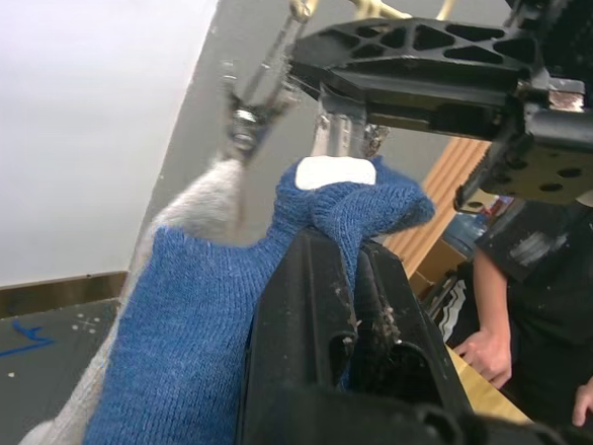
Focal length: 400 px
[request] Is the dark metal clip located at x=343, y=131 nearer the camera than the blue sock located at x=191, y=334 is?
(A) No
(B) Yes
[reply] (A) No
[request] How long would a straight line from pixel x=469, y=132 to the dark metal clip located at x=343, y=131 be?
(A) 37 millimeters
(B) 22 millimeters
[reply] (A) 37 millimeters
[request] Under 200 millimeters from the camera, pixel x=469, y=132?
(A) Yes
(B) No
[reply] (A) Yes
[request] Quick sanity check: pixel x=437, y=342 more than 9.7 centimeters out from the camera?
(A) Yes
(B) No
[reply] (B) No
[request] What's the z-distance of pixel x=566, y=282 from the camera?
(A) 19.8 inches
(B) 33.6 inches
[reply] (B) 33.6 inches
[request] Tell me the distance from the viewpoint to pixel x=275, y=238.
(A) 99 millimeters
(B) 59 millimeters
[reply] (A) 99 millimeters
